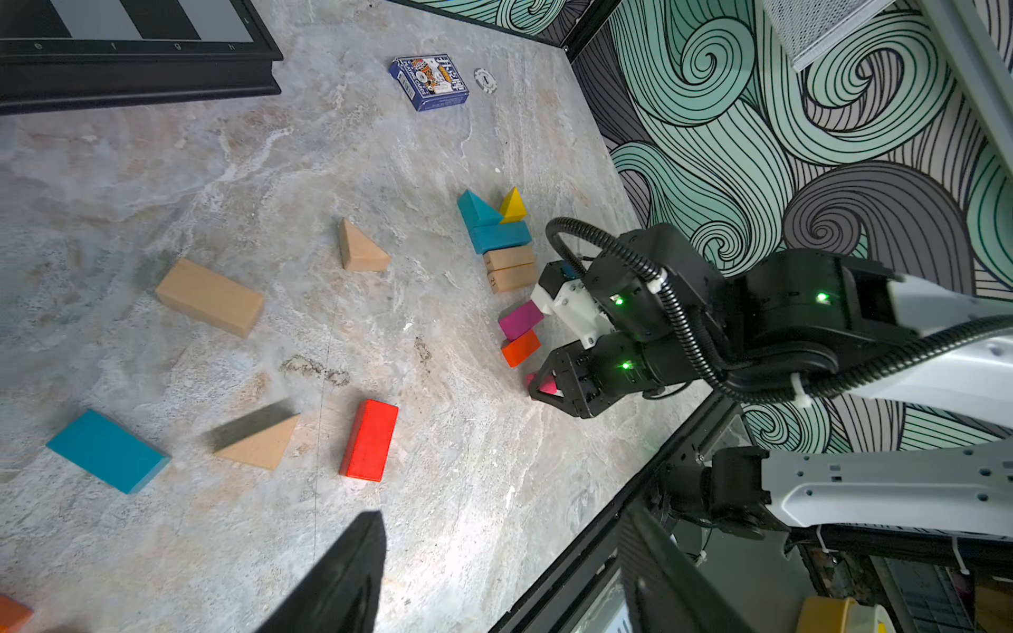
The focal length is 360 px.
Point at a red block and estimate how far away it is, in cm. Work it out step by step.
Location: (364, 462)
Opposite edges: (351, 435), (389, 445)
Size in the image = sqrt((389 - 351)^2 + (445 - 435)^2) = 39 px
True size: about 3.2 cm
Depth = focal length * true size / size in the image = 360 * 3.2 / 39 = 29.5 cm
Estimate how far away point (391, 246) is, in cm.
38.5
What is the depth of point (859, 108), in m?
0.50
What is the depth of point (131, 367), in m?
0.25
